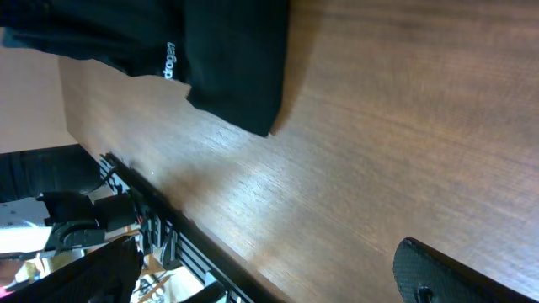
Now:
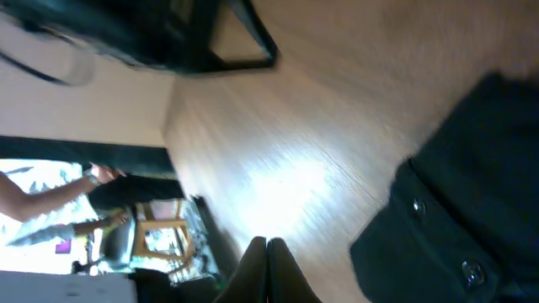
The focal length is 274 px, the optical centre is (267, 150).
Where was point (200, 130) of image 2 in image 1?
[93, 102]
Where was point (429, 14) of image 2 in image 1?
out of view
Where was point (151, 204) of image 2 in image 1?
hidden
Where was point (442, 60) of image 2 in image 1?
out of view
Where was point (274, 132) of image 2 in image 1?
hidden
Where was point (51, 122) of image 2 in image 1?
out of view
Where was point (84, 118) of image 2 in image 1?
out of view
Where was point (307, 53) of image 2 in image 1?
out of view
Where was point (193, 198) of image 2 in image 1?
[102, 156]
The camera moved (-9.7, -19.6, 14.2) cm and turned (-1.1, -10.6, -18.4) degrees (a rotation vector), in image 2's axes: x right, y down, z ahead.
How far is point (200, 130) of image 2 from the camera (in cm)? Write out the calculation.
Same point in image 1: (93, 102)
Lens distortion: small
Without the rotation = (93, 102) rotated by (1.1, 10.6, 18.4) degrees = (178, 60)
Shift in y = 60 - 130 = -70 px
Pixels from centre = 60 - 150 = -90 px
Depth = (focal length * move down - pixels from centre * move ahead) / shift = (274 * (-19.6) - (-90) * 14.2) / (-70) = (-5370.4 - (-1278)) / (-70) = -4092.4 / (-70) = 58.5 cm
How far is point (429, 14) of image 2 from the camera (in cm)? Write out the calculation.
Same point in image 1: out of view, so can't triangulate
Estimated depth ~ 21.4 cm
